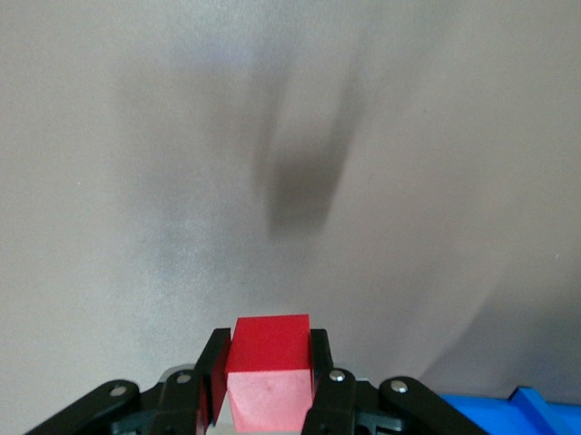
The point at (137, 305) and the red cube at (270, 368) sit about 142mm from each other.
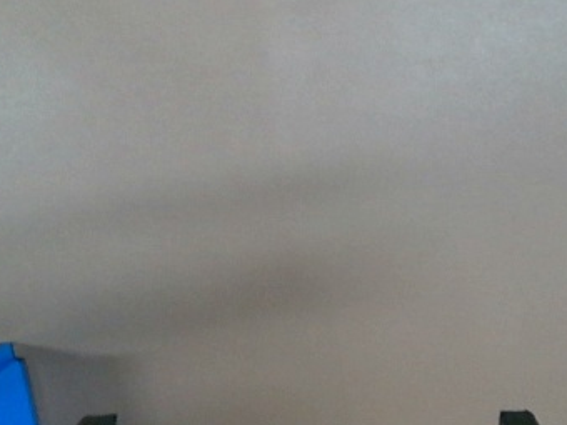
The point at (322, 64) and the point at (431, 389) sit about 337mm from each other.
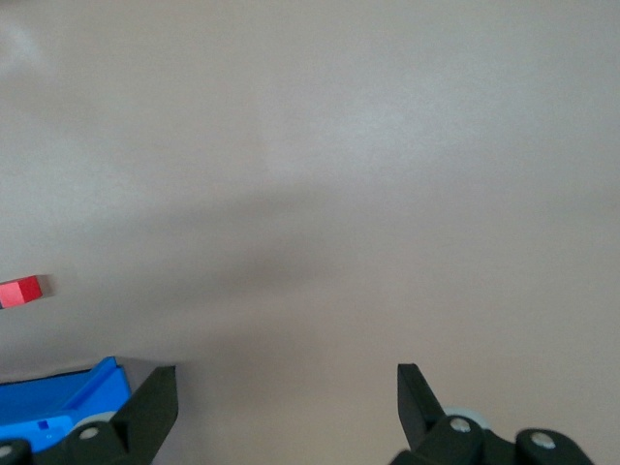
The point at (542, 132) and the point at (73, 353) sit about 793mm from each other.
